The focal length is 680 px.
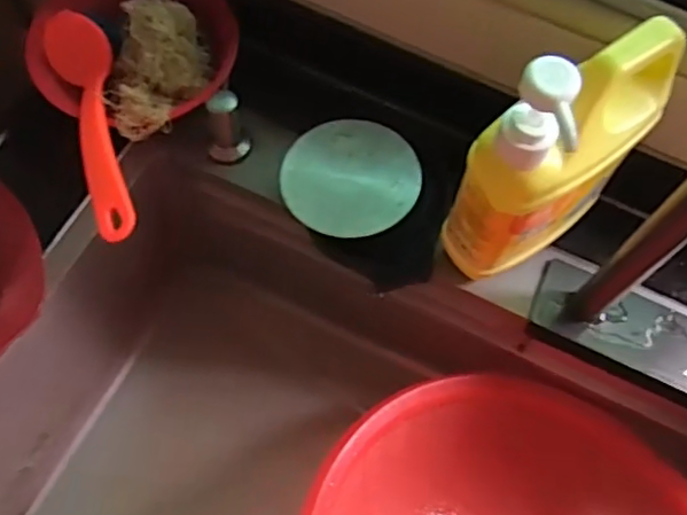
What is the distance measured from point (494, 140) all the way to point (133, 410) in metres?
0.470

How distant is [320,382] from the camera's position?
2.328ft

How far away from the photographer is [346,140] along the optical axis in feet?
1.872

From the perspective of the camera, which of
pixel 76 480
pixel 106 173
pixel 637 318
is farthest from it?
pixel 76 480

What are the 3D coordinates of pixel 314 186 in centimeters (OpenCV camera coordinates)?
(-2.3, -5.6, 54.5)

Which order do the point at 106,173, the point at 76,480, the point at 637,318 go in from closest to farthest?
the point at 106,173, the point at 637,318, the point at 76,480

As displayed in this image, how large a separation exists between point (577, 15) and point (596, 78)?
5.81 inches

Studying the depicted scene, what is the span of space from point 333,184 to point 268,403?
270 millimetres

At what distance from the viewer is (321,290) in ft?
2.399

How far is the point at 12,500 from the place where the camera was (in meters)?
0.626

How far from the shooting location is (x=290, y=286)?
723 millimetres

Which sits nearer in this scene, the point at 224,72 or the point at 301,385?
the point at 224,72

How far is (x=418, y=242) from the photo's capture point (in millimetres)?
566

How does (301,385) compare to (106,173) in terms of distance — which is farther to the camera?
(301,385)

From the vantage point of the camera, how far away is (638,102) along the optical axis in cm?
42.5

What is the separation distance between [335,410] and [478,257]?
269 mm

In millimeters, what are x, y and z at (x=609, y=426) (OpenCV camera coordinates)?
(247, 157, 627)

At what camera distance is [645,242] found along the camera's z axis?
0.448 meters

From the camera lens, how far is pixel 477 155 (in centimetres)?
43.5

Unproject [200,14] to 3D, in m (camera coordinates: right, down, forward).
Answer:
(-0.121, -0.206, 0.585)

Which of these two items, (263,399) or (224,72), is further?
(263,399)

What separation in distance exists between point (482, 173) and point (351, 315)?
1.093 feet

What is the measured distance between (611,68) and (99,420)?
57.2 centimetres
